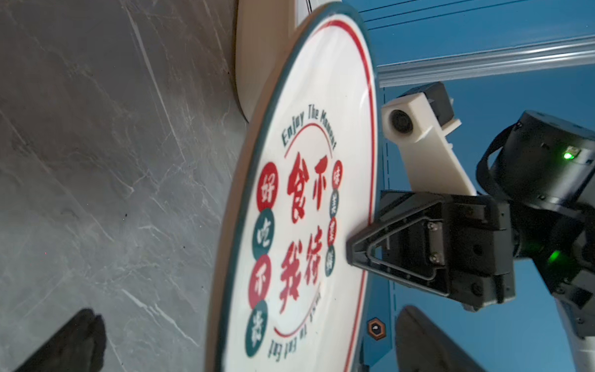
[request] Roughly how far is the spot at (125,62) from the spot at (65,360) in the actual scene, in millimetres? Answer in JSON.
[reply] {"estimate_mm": 211}
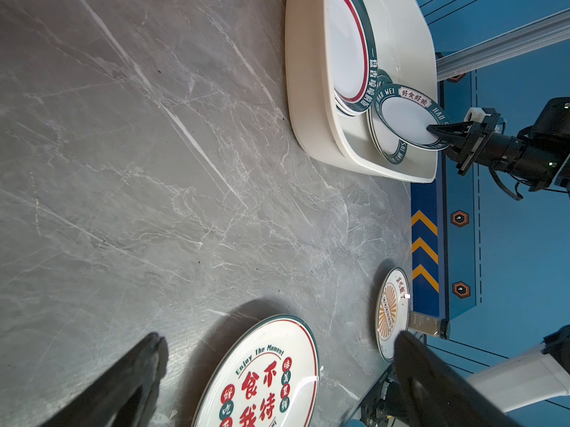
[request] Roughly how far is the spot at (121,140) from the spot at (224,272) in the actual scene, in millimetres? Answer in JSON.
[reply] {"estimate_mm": 155}
